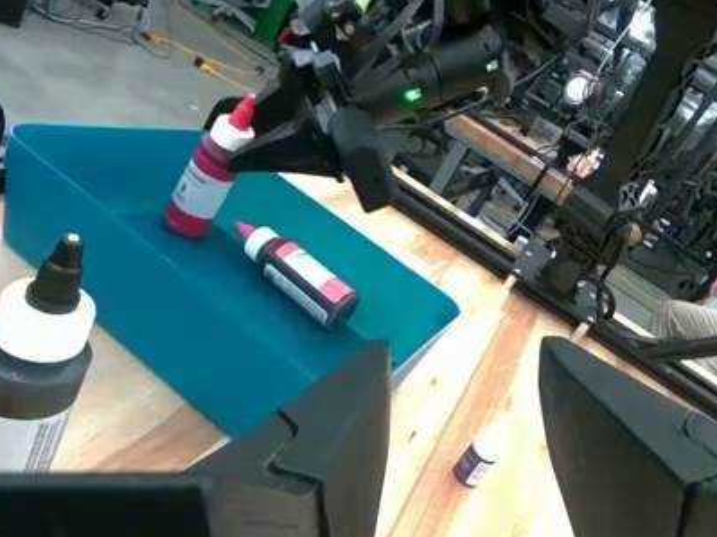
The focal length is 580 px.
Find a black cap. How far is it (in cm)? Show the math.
Position in the image: (56, 286)
Edge pixels: (43, 311), (81, 246)
Apparent size = sqrt((81 - 43)^2 + (311 - 246)^2) = 75 px
Actual size ≈ 2.4 cm
Depth = focal length * actual size / apparent size = 580 * 2.4 / 75 = 18.6 cm
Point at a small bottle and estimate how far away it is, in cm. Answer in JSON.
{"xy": [31, 352], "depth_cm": 17.8}
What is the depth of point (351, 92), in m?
0.38
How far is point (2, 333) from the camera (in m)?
0.18
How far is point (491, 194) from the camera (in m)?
2.98
